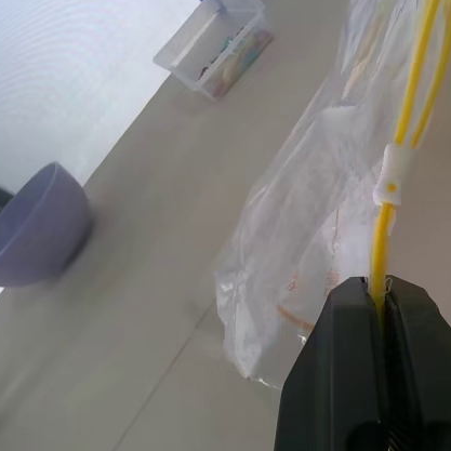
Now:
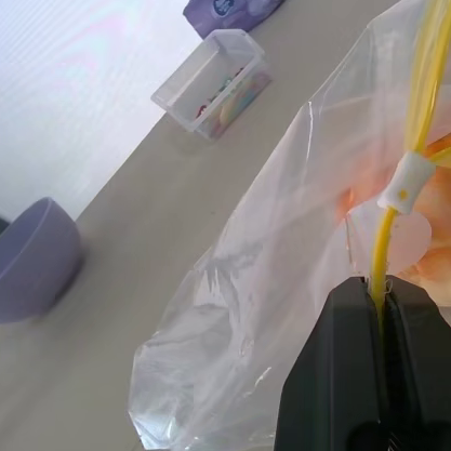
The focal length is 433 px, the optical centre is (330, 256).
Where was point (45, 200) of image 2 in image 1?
[52, 166]
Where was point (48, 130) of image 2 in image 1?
[48, 99]
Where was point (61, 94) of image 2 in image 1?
[60, 62]
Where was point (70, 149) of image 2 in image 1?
[72, 119]
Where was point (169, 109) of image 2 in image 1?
[173, 70]
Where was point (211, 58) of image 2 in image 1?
[212, 19]
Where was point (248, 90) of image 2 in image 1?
[250, 48]
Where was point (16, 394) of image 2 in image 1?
[34, 354]
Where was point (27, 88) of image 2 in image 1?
[25, 55]
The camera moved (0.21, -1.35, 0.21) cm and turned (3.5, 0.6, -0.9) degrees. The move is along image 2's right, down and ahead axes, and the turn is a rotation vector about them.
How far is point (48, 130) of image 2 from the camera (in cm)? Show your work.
Match in image 1: (48, 99)
Lens distortion: small
Without the rotation = (48, 99) rotated by (-3.5, -0.6, 0.9) degrees = (50, 123)
Parallax in y = 123 - 130 = -7 px, too small to triangulate
Depth ~ 73.0 cm
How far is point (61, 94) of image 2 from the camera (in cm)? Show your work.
Match in image 1: (60, 62)
Lens distortion: small
Without the rotation = (60, 62) rotated by (-3.5, -0.6, 0.9) degrees = (63, 88)
Parallax in y = 88 - 94 = -6 px, too small to triangulate
Depth ~ 72.0 cm
